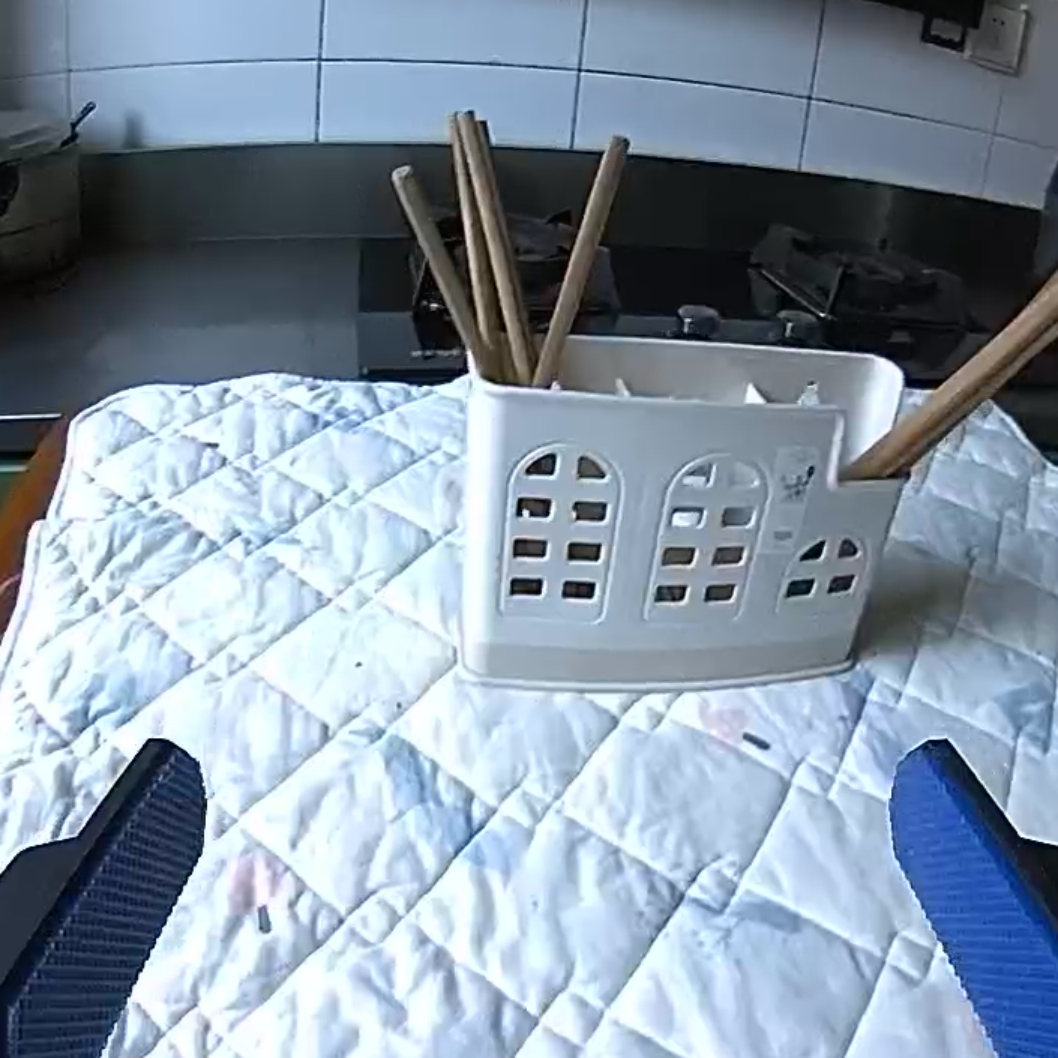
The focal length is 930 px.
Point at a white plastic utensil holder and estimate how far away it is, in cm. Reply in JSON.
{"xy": [667, 524], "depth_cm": 36.9}
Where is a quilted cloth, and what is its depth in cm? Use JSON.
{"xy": [550, 1052], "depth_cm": 25.2}
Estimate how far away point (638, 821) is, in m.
0.340
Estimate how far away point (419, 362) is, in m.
0.761
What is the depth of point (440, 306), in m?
0.876
